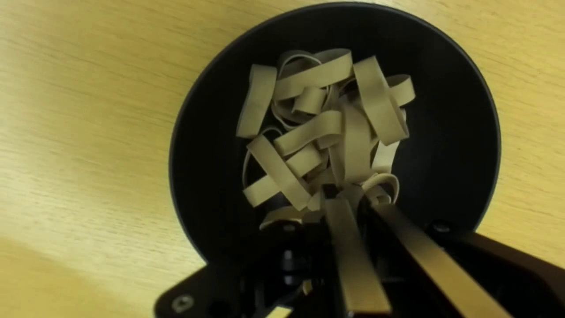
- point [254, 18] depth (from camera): 203 mm
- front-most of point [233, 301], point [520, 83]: Point [233, 301]
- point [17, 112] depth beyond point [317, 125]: 28 mm
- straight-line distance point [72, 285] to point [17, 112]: 140 mm
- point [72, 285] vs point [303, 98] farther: Point [72, 285]
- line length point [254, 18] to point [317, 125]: 80 mm
